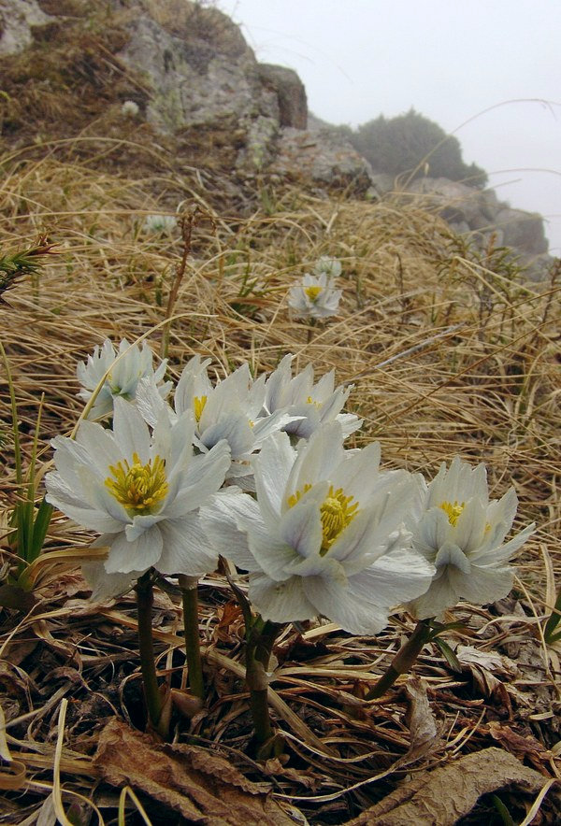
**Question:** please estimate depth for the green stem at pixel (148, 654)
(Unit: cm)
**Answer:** 23.4cm.

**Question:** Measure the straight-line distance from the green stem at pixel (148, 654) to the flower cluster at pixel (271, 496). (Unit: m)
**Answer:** 0.062m.

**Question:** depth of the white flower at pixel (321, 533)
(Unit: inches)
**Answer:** 7.9in.

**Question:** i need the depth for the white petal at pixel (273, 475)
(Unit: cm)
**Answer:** 21.9cm.

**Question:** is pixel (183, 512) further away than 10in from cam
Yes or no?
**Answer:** No.

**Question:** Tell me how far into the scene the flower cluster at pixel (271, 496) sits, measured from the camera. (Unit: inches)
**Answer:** 8.4in.

